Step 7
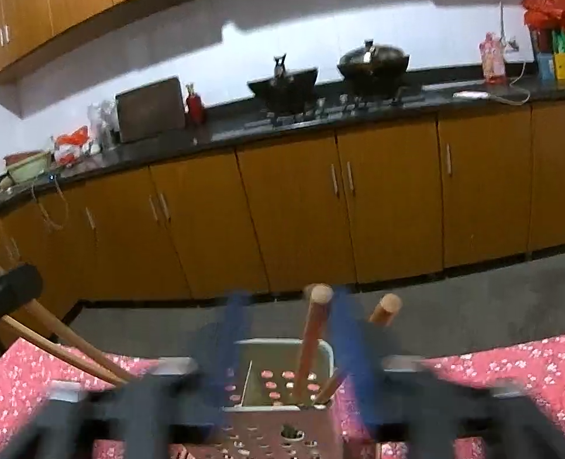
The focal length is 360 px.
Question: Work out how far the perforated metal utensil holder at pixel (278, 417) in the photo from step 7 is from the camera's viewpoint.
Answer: 0.7 feet

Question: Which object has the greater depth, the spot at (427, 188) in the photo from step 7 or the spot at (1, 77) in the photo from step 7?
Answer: the spot at (1, 77) in the photo from step 7

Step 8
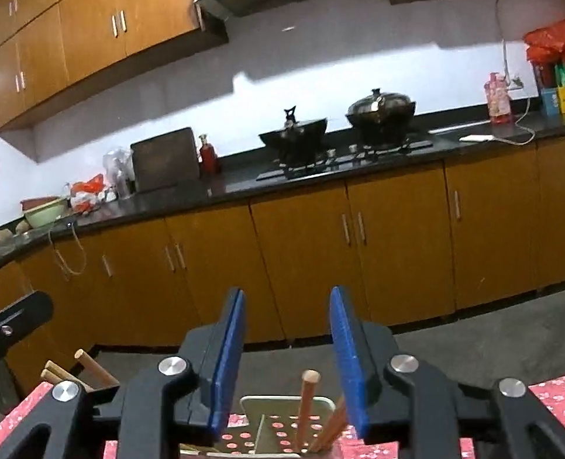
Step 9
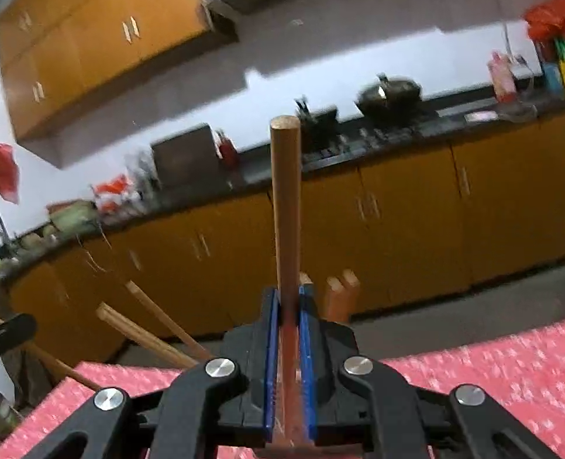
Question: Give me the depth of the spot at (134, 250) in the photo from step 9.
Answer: 5.6 feet

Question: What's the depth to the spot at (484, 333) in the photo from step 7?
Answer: 3.6 feet

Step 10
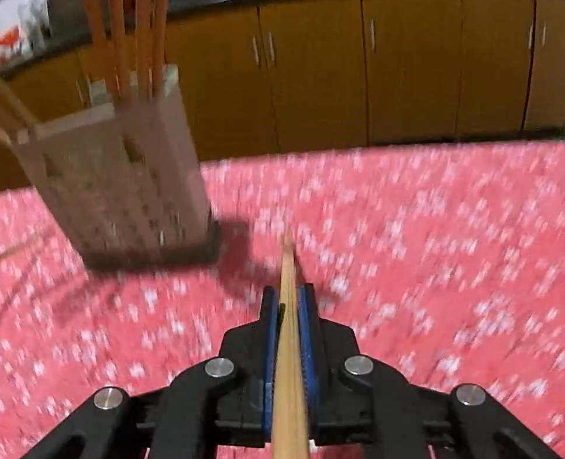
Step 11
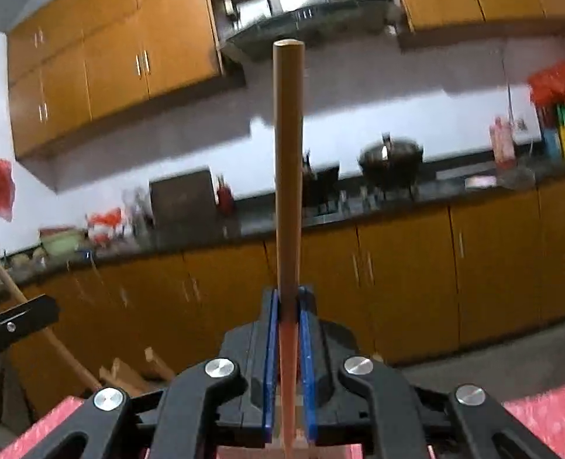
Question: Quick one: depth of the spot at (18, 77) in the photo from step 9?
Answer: 5.7 feet

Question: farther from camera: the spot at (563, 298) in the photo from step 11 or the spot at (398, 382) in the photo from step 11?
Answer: the spot at (563, 298) in the photo from step 11

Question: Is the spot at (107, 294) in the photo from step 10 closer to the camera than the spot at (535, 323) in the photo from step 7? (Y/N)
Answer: Y

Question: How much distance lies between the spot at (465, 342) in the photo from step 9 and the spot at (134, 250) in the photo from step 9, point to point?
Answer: 5.1 feet

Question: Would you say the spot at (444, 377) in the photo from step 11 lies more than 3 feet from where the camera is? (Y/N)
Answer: Y

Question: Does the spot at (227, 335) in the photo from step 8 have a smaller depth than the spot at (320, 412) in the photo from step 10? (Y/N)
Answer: N

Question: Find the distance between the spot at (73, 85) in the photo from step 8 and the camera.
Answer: 5.2 feet

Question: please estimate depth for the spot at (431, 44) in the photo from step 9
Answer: 5.2 feet

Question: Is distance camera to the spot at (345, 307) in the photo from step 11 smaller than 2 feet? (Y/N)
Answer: N

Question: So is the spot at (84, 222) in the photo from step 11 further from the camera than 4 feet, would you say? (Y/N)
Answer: Y

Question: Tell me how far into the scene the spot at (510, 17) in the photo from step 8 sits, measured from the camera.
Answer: 4.6 feet

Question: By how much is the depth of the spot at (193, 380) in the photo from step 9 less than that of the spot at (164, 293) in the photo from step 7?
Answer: 5.2 feet

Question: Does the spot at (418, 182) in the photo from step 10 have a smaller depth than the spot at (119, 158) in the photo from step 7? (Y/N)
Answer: Y

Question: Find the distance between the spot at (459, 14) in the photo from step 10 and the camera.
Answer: 3.6 feet

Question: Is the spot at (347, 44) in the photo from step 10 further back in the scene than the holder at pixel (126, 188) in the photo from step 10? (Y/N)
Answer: Y

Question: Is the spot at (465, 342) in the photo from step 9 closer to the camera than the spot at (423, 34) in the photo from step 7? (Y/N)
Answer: Y

